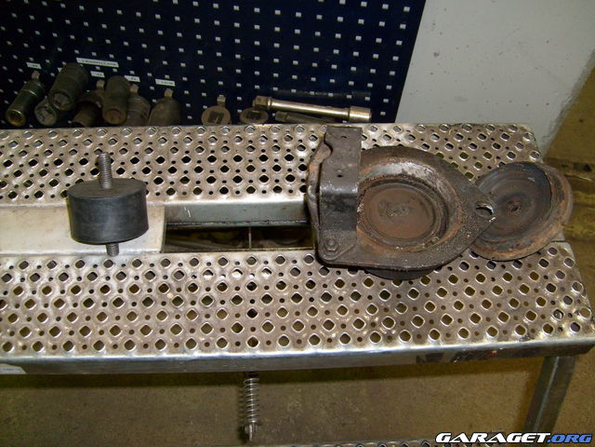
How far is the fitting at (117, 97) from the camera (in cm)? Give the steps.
Edges: (119, 75), (111, 125)
Real span ≈ 10.4 cm
Span in the image = √((119 − 111)² + (125 − 75)²) = 51 px
Focal length ≈ 600 px
Depth = focal length × real span ÷ span in the image = 600 × 10.4 ÷ 51 = 122.4 cm
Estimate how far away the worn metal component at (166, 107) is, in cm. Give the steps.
Edges: (167, 88), (167, 126)
Real span ≈ 7.9 cm
Span in the image = 126 − 88 = 38 px
Depth = focal length × real span ÷ span in the image = 600 × 7.9 ÷ 38 = 124.7 cm
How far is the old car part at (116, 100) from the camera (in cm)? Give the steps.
Edges: (119, 75), (111, 125)
Real span ≈ 10.4 cm
Span in the image = √((119 − 111)² + (125 − 75)²) = 51 px
Depth = focal length × real span ÷ span in the image = 600 × 10.4 ÷ 51 = 122.4 cm
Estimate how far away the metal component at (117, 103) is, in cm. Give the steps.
Edges: (119, 75), (111, 125)
Real span ≈ 10.4 cm
Span in the image = √((119 − 111)² + (125 − 75)²) = 51 px
Depth = focal length × real span ÷ span in the image = 600 × 10.4 ÷ 51 = 122.4 cm
